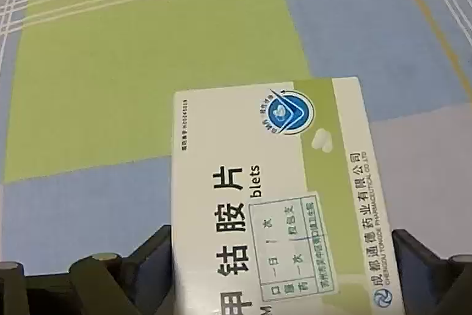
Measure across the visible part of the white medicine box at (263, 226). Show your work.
Actual size ≈ 6.9 cm
Opposite edges: (171, 229), (388, 223)
Size in the image = sqrt((388 - 171)^2 + (229 - 223)^2) = 217 px
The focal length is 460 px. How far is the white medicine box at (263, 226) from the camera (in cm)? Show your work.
Depth = focal length * actual size / size in the image = 460 * 6.9 / 217 = 14.6 cm
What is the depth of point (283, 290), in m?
0.129
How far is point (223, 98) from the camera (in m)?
0.165
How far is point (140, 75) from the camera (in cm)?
20.6
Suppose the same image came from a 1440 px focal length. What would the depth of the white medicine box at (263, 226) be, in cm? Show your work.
Depth = focal length * actual size / size in the image = 1440 * 6.9 / 217 = 45.8 cm
